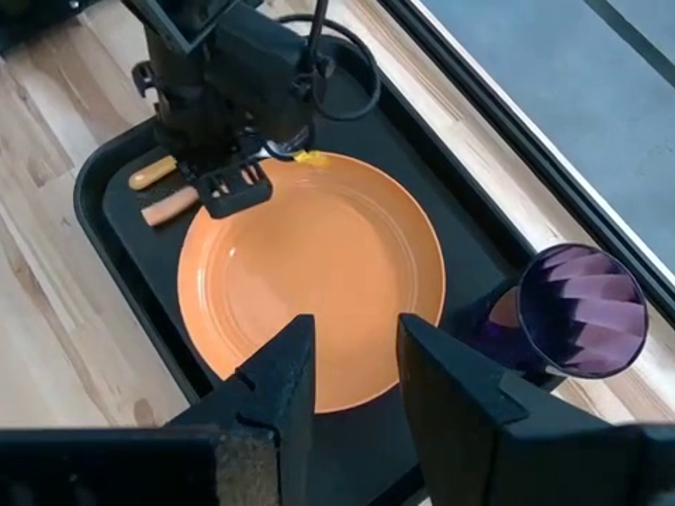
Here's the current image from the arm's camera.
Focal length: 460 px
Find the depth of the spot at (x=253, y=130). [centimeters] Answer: 37.3 centimeters.
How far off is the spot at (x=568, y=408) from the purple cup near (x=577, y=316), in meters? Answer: 0.323 meters.
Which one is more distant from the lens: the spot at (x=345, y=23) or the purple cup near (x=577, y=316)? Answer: The spot at (x=345, y=23).
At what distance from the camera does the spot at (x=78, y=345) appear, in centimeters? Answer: 42.4 centimeters.
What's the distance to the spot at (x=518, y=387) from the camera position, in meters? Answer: 0.071 meters.
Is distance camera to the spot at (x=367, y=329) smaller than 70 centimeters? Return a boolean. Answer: True
